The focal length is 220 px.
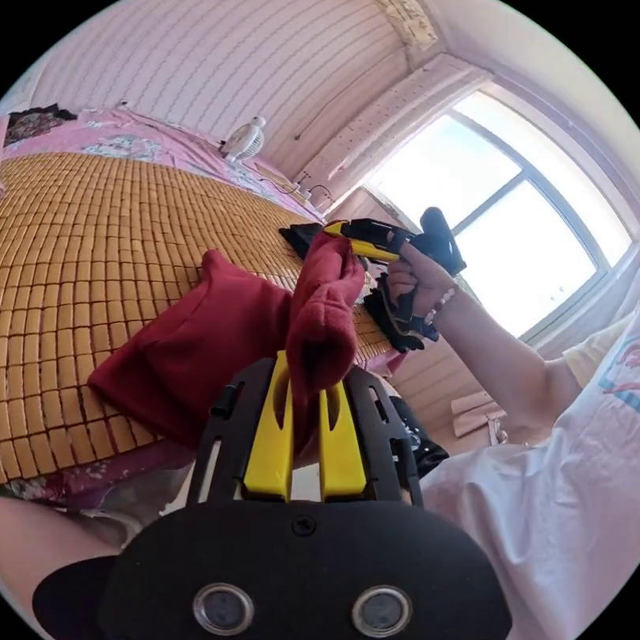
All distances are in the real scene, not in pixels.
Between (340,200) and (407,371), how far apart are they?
1.52m

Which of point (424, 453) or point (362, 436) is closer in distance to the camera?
point (362, 436)

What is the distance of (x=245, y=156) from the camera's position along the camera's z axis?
103.2 centimetres

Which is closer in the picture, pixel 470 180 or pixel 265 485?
pixel 265 485

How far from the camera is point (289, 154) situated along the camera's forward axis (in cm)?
182.0

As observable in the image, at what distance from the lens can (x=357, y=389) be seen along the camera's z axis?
0.307 feet

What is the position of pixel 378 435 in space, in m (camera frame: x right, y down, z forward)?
(0.021, 0.041, 0.072)

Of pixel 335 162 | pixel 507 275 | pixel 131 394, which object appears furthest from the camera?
pixel 335 162

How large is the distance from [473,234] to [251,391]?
200.3 centimetres

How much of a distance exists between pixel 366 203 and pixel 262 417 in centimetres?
209.0

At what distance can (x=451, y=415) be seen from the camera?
1442 mm

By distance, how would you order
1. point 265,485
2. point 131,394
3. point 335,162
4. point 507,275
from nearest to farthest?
point 265,485 < point 131,394 < point 507,275 < point 335,162

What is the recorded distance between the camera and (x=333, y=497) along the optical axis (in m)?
0.05

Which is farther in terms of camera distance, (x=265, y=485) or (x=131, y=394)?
(x=131, y=394)

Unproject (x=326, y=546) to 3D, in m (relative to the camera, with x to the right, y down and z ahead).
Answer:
(0.002, 0.052, 0.035)

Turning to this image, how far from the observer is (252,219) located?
69.0 centimetres

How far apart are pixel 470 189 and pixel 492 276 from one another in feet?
2.43

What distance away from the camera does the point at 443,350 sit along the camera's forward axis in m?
1.50

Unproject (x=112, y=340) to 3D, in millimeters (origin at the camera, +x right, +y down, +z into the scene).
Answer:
(-243, 14, 193)

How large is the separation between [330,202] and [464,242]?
3.748 ft

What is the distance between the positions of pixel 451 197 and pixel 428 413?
1.77 m

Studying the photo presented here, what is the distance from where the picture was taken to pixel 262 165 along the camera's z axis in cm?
142.9

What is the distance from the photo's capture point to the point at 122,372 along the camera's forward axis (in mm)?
172
